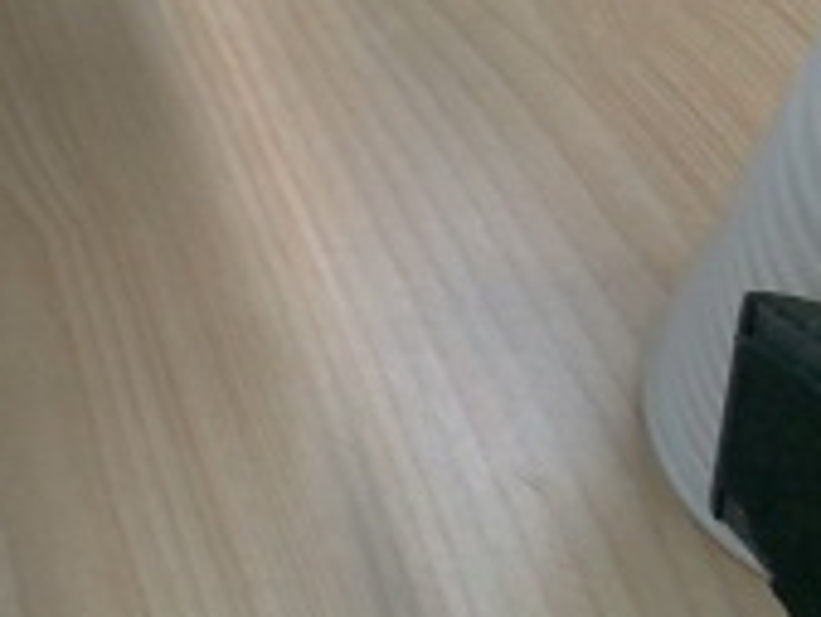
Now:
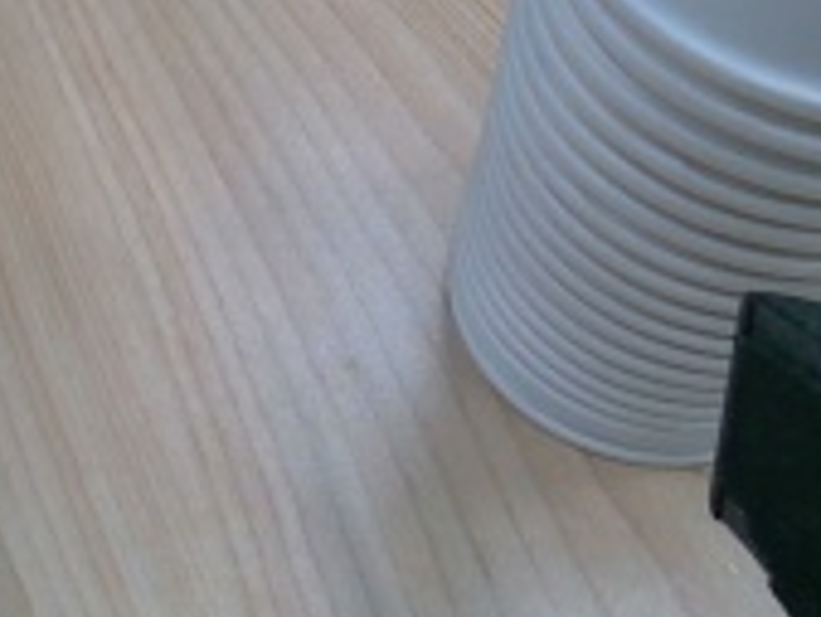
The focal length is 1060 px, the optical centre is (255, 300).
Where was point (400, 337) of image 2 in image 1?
[591, 455]
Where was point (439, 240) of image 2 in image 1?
[630, 347]
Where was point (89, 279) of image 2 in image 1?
[256, 371]
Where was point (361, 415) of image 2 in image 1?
[550, 540]
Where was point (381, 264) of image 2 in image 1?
[568, 371]
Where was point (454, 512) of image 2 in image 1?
out of view
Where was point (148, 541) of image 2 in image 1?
out of view
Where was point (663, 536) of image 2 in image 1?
out of view
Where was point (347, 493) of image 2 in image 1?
out of view
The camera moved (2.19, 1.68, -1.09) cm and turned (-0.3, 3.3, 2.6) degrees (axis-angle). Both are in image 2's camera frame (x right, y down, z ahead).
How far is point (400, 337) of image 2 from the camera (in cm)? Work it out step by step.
In image 1: (591, 455)
Lens distortion: small
With the camera's turn undone = (591, 455) rotated by (0.3, -3.3, -2.6) degrees = (531, 433)
Parallax in x = 531 - 400 = 131 px
Pixels from centre = 531 - 255 = 276 px
Depth = (focal length * move right - pixels from centre * move ahead) / parallax = (1060 * 2.19 - 276 * (-1.09)) / 131 = (2321.4 - (-300.84)) / 131 = 2622.24 / 131 = 20.0 cm
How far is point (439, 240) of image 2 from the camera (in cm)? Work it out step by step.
In image 1: (630, 347)
Lens distortion: small
With the camera's turn undone = (630, 347) rotated by (0.3, -3.3, -2.6) degrees = (564, 325)
Parallax in x = 564 - 439 = 125 px
Pixels from centre = 564 - 255 = 309 px
Depth = (focal length * move right - pixels from centre * move ahead) / parallax = (1060 * 2.19 - 309 * (-1.09)) / 125 = (2321.4 - (-336.81)) / 125 = 2658.21 / 125 = 21.3 cm
